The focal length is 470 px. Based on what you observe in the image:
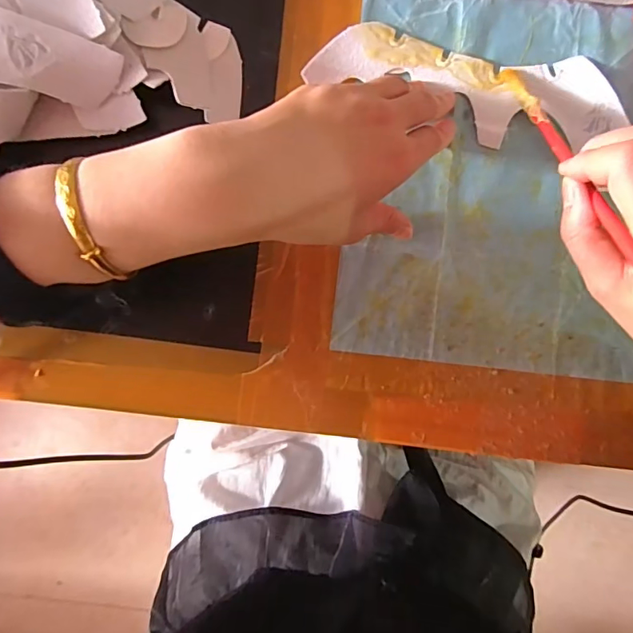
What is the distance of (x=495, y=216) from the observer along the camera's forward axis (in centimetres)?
28.4

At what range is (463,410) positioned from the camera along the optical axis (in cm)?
29.2

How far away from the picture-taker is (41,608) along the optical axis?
3.640 feet

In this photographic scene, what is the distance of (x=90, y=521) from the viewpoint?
3.512 ft

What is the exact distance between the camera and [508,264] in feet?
0.935

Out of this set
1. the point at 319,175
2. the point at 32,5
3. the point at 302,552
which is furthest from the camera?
the point at 302,552

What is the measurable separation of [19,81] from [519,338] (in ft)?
1.098

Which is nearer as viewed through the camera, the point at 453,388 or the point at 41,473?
the point at 453,388

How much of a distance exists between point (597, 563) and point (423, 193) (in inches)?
43.71

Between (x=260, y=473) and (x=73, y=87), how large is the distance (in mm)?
346

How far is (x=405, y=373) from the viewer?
0.968 ft

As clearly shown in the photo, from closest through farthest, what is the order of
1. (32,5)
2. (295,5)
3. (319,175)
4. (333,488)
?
1. (319,175)
2. (32,5)
3. (295,5)
4. (333,488)

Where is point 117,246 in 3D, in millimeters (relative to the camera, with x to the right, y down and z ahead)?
(-78, -29, 196)

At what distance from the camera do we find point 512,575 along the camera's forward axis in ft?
1.343

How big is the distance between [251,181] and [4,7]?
0.662ft

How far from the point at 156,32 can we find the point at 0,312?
0.620ft

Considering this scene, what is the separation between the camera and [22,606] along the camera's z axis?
1110 mm

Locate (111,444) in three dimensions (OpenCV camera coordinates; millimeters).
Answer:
(-424, 264, 1074)

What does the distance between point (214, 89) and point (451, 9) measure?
0.165m

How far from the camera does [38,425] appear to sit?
3.513 ft

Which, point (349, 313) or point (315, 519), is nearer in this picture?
point (349, 313)

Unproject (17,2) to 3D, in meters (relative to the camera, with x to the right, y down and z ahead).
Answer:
(-0.165, -0.176, 0.263)

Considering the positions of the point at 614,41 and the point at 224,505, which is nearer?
the point at 614,41
